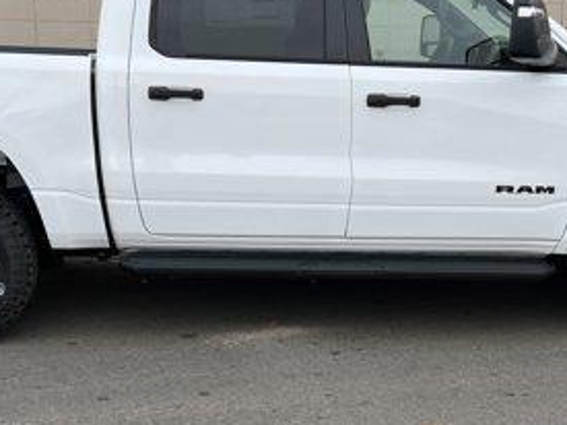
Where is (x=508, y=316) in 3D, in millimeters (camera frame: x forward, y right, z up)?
(6000, 1338, -621)

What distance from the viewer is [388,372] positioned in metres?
4.97

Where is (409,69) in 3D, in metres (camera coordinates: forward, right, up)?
(5.22, 0.64, 0.72)

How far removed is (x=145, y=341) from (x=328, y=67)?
1.77 metres

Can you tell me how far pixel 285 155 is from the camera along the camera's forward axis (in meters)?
5.19

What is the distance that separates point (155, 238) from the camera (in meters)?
5.32

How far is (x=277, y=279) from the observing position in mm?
6786

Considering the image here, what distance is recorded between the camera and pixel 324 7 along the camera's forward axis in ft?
17.3

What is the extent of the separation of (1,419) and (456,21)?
9.87 ft

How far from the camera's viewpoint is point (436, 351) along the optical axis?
5.31m

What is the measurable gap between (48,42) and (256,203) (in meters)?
4.00

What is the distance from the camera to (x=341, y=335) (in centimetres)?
560

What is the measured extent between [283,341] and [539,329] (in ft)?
4.85

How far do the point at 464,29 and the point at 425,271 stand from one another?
50.0 inches

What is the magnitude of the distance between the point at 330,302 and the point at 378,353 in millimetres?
1066

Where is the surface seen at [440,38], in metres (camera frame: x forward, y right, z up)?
(5.33, 0.81, 0.90)

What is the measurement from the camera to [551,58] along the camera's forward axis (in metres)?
5.14

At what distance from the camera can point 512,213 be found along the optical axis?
211 inches
